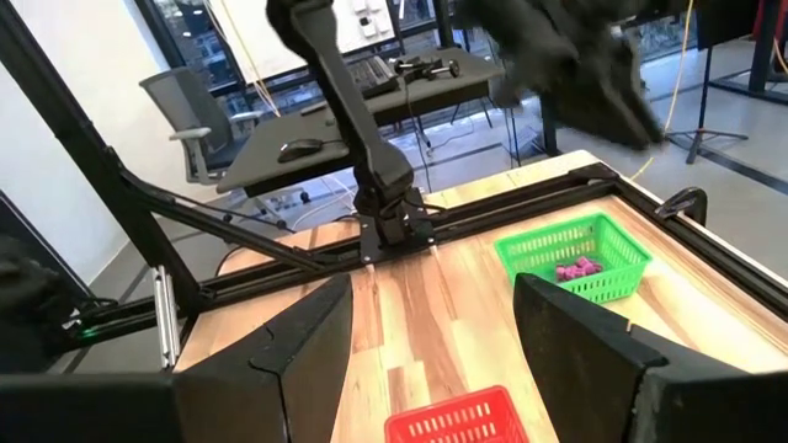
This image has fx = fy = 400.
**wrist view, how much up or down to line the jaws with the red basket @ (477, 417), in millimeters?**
233 mm down

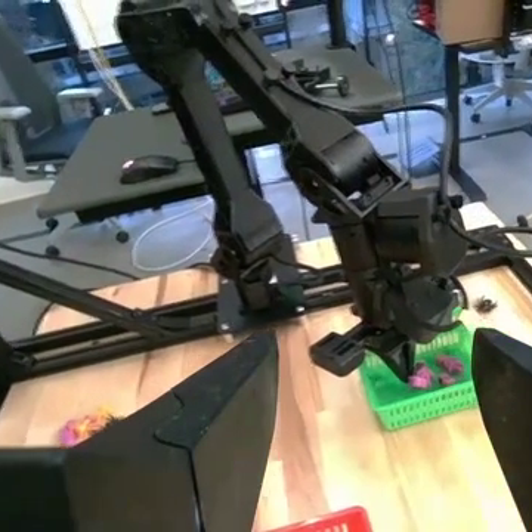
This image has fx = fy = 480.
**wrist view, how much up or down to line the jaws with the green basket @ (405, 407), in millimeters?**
256 mm down

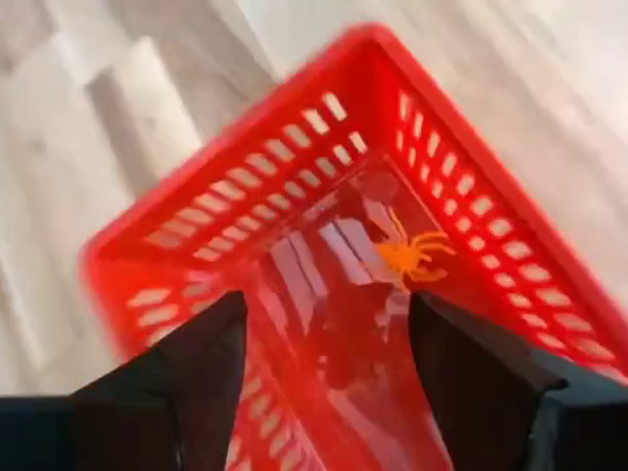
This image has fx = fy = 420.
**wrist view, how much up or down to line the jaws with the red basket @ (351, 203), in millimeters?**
11 mm up

